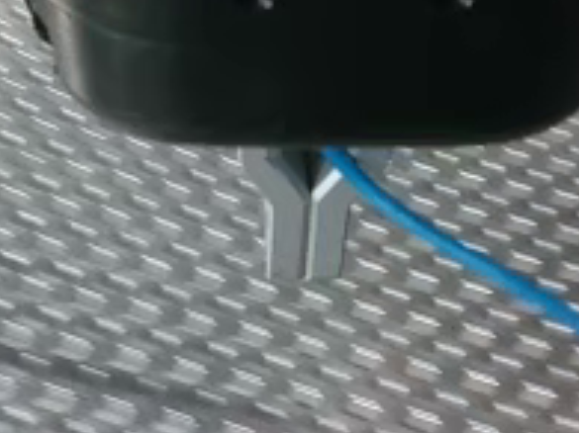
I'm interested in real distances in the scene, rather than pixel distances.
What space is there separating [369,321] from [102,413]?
0.105 m

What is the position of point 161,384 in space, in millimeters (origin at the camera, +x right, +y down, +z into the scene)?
(-43, 57, 304)

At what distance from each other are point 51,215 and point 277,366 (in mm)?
106

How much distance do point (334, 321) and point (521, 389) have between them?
7.0 cm

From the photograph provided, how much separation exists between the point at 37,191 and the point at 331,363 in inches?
5.27

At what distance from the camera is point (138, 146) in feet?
1.235

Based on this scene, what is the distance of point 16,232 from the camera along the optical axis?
337 millimetres

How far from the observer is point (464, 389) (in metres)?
0.321

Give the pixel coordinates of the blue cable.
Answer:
(547,301)

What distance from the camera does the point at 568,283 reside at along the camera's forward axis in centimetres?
36.0

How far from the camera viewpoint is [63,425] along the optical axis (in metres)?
0.289

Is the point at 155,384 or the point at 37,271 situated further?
the point at 37,271

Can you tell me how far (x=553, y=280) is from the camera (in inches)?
14.16

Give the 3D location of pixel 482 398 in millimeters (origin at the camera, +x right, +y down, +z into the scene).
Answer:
(67, 63, 319)

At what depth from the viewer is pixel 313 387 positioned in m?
0.312

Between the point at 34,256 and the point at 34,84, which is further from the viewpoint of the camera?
the point at 34,84

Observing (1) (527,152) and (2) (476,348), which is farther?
(1) (527,152)

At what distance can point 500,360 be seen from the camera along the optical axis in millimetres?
332
